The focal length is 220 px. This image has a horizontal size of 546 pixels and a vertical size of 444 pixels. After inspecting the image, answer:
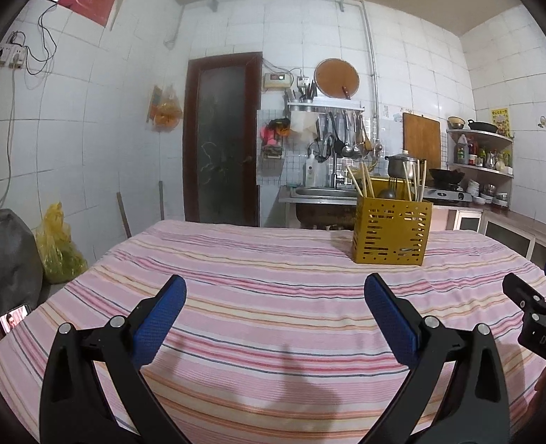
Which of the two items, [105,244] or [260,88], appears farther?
[260,88]

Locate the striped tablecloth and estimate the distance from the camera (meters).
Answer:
(267, 291), 0.304 meters

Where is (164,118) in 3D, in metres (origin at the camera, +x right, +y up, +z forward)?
(-0.883, 0.831, 1.470)

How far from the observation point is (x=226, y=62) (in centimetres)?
141.3

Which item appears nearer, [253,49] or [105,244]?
[105,244]

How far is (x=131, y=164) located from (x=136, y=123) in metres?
0.311

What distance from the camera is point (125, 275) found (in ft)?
0.950

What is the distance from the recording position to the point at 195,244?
448 millimetres

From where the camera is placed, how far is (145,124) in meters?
1.376

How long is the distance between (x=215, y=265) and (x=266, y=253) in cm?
10.8

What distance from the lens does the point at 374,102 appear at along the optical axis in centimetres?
142.6

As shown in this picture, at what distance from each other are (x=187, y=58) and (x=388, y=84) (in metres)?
1.759

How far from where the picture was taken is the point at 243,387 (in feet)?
0.487

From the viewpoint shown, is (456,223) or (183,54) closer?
(456,223)

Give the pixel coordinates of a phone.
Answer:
(13,317)

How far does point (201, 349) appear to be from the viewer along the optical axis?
0.187 m

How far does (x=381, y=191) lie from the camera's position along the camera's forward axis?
1.372 ft

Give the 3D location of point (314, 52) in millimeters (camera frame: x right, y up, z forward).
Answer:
(341, 1373, 1348)

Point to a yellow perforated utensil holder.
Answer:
(392, 233)

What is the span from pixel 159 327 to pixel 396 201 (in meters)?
0.397

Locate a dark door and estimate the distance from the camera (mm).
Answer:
[221,139], 1613 mm

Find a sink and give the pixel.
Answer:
(320, 193)
